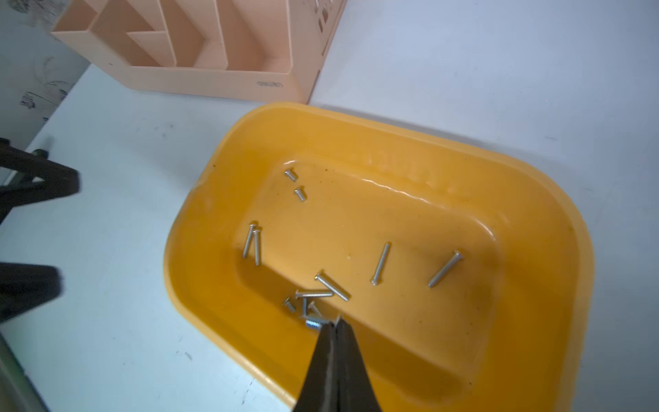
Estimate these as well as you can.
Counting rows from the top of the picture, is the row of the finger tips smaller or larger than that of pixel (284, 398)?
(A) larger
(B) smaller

(B) smaller

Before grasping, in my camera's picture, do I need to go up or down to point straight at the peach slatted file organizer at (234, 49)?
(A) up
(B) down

(A) up

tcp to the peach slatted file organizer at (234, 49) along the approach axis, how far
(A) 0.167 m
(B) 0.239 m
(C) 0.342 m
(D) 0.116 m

(B) 0.239 m

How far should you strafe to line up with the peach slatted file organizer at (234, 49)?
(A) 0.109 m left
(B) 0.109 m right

(A) 0.109 m left

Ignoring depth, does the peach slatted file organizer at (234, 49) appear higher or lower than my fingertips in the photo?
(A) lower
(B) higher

(B) higher

